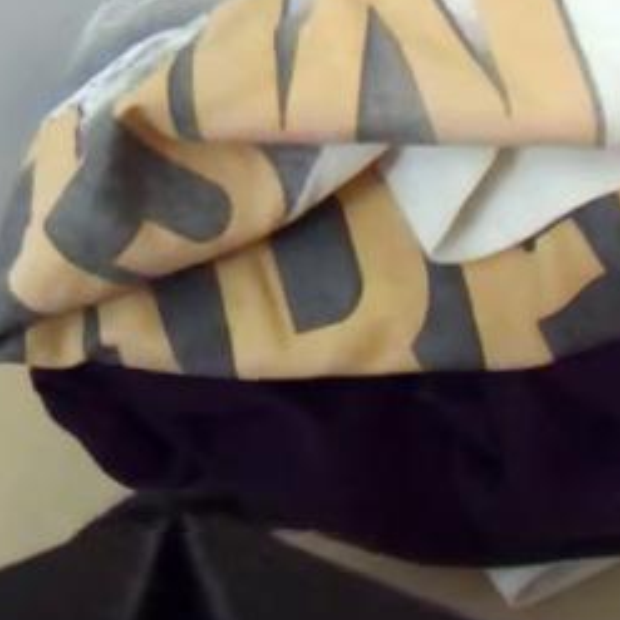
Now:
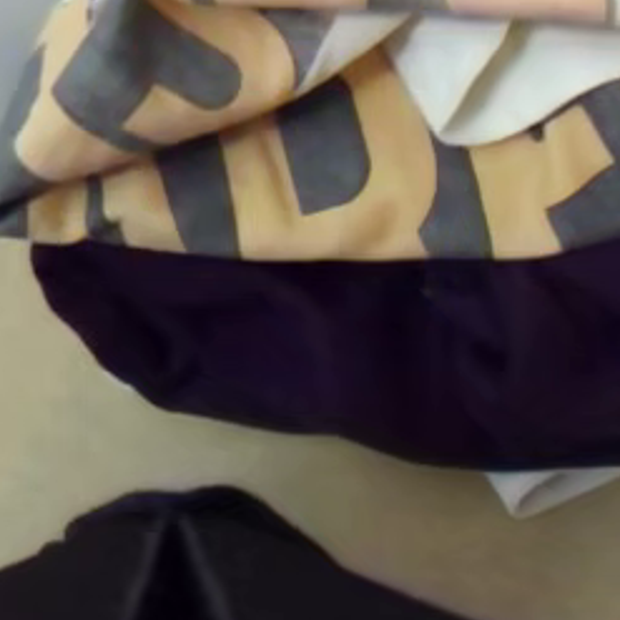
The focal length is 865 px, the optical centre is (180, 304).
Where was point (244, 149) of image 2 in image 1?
[238, 271]
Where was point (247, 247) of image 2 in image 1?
[243, 367]
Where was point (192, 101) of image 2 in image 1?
[183, 235]
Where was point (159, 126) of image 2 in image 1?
[151, 260]
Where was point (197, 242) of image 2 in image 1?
[193, 364]
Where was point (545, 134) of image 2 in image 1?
[537, 247]
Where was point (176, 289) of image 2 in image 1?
[177, 400]
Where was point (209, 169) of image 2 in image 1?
[204, 293]
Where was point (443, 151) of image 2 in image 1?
[434, 269]
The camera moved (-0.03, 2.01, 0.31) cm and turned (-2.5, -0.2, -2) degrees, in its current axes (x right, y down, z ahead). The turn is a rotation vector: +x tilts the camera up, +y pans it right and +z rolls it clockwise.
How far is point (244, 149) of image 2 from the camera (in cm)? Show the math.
Match in image 1: (238, 271)
Lens distortion: small
Without the rotation = (238, 271) rotated by (2.5, 0.2, 2) degrees = (243, 235)
Parallax in y = 235 - 149 = 86 px
Pixels from centre = 235 - 304 = -69 px
Depth = (focal length × move down - pixels from centre × move ahead) / parallax = (865 × 2.01 - (-69) × 0.31) / 86 = (1738.65 - (-21.39)) / 86 = 1760.04 / 86 = 20.5 cm
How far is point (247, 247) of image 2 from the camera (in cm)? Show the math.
Match in image 1: (243, 367)
Lens distortion: small
Without the rotation = (243, 367) rotated by (2.5, 0.2, 2) degrees = (244, 331)
Parallax in y = 331 - 247 = 84 px
Pixels from centre = 331 - 304 = 27 px
Depth = (focal length × move down - pixels from centre × move ahead) / parallax = (865 × 2.01 - 27 × 0.31) / 84 = (1738.65 - 8.37) / 84 = 1730.28 / 84 = 20.6 cm
